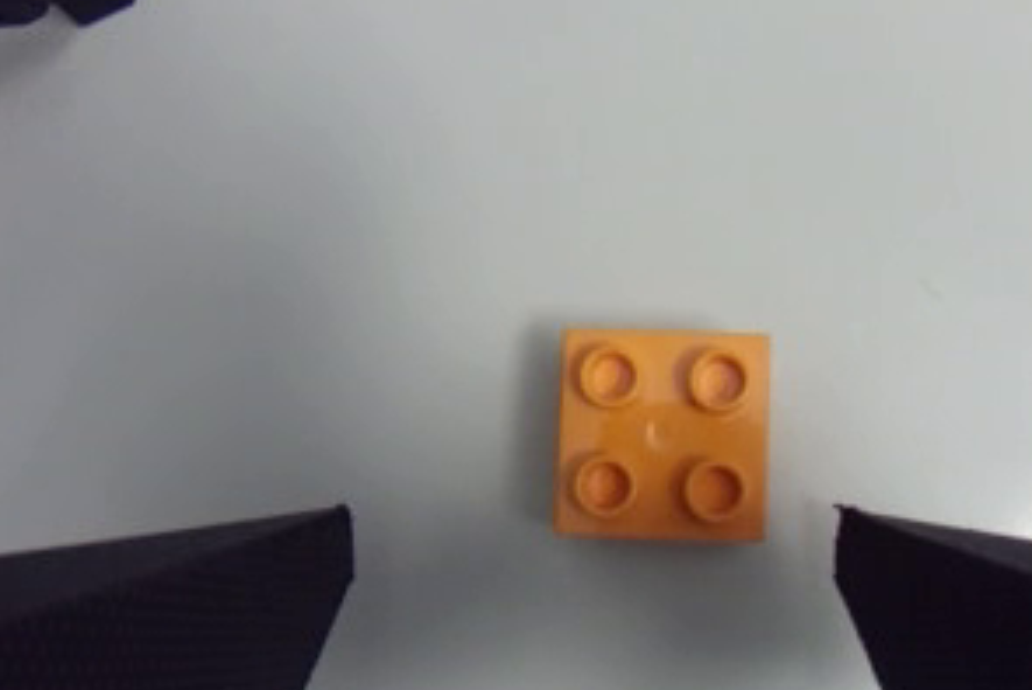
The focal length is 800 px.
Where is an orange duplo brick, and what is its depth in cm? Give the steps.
Position in the image: (662, 394)
Edge pixels: (658, 536), (666, 333)
Span in pixels = √((666 − 658)² + (536 − 333)²) = 203 px
Real span ≈ 3.0 cm
Distance = focal length × real span ÷ span in pixels = 800 × 3.0 ÷ 203 = 11.8 cm
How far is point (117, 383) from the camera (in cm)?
14.8
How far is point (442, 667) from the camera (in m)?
0.132
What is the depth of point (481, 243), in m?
0.146
